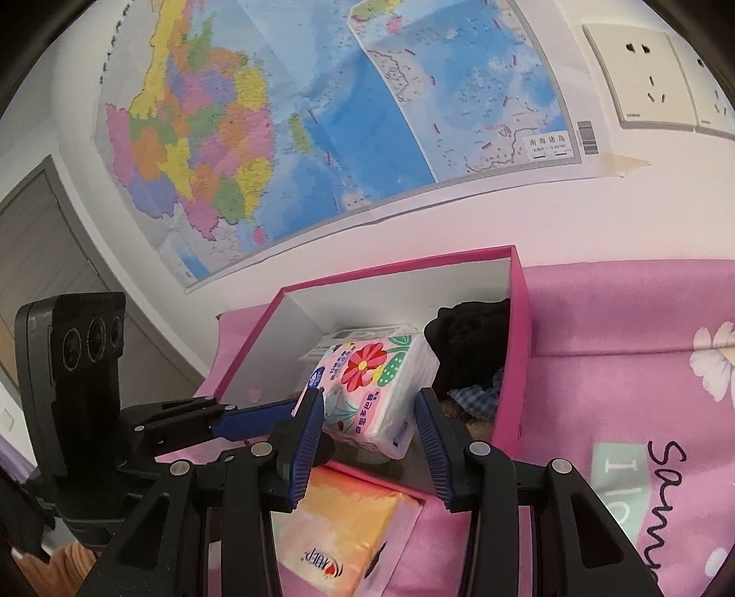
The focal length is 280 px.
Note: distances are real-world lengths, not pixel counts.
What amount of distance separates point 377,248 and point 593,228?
0.234 metres

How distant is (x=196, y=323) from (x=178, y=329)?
401 mm

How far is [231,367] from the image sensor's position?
0.292 meters

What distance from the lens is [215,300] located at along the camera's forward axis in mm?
643

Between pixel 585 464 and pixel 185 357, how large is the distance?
1.638 metres

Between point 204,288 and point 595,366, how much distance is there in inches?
30.31

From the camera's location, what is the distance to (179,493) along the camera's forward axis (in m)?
0.051

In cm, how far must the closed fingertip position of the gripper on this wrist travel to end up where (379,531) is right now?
9.3

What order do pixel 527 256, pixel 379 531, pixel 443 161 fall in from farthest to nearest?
1. pixel 527 256
2. pixel 443 161
3. pixel 379 531

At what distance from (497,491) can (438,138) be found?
243mm

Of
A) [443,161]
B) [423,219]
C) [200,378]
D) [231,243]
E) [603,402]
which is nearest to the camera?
[603,402]

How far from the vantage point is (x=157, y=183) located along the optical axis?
398 millimetres

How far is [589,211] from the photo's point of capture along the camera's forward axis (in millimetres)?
175

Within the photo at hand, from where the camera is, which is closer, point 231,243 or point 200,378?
point 231,243

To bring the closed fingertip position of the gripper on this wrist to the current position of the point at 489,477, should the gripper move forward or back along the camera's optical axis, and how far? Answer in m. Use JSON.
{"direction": "back", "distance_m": 0.068}

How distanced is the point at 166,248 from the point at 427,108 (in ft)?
2.291

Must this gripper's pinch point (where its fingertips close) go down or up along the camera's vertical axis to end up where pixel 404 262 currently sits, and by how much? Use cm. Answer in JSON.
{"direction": "up", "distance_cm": 8.9}

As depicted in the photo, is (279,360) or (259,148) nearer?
(259,148)

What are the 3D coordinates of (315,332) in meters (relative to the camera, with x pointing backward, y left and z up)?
(-0.398, 0.077, -0.014)

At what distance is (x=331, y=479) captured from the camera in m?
0.183

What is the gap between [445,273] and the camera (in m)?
0.234

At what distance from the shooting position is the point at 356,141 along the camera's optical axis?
0.226 metres

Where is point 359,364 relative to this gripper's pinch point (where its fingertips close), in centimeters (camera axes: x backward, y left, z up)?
(-0.1, 0.6, 1.7)

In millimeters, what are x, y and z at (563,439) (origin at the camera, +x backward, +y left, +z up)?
(-164, -147, -88)

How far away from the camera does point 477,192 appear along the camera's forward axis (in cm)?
21.8

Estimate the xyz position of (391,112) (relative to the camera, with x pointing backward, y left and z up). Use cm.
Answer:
(-19.3, -1.8, 18.0)

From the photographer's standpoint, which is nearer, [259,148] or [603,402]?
[603,402]
